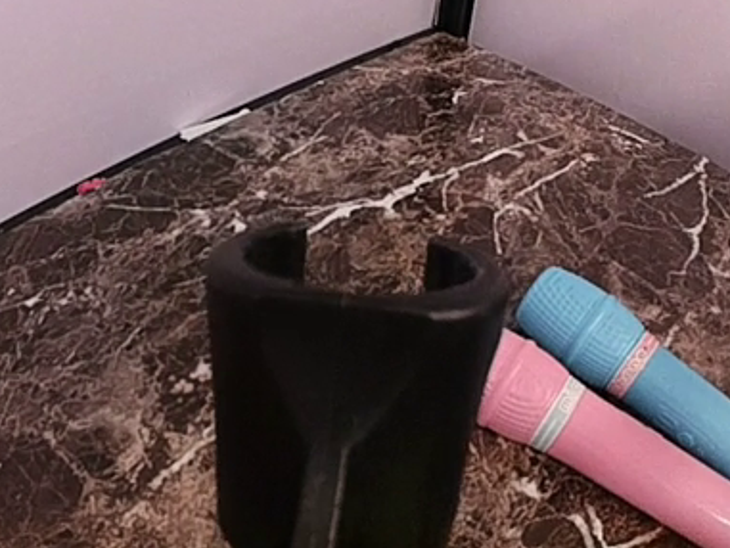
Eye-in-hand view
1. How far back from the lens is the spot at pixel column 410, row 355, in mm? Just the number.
78
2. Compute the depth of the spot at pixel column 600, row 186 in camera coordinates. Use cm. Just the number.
47.0
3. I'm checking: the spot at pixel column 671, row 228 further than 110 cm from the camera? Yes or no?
No
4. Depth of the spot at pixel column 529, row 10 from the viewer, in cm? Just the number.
65.4
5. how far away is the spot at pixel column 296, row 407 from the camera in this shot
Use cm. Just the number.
7.9
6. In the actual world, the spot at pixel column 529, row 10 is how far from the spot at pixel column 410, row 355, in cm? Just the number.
66.7
